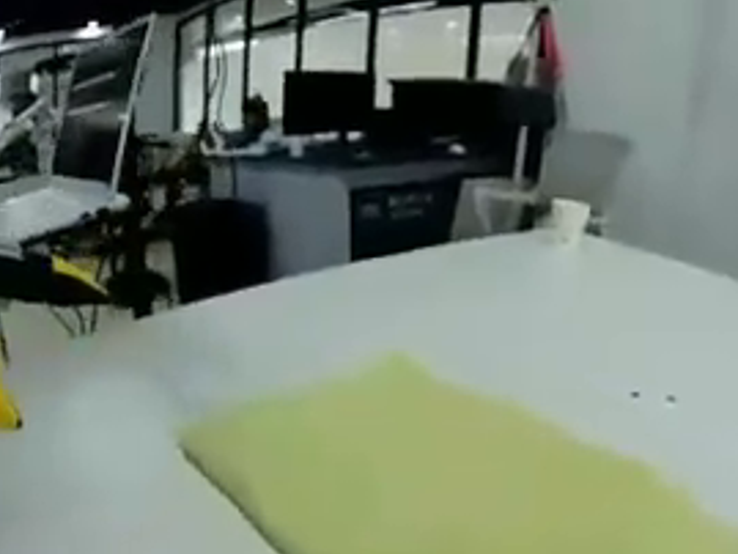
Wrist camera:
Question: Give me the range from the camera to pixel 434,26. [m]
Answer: 4.0 m

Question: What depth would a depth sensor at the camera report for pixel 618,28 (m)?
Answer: 2.3 m

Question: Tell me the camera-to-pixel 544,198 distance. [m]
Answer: 2.5 m

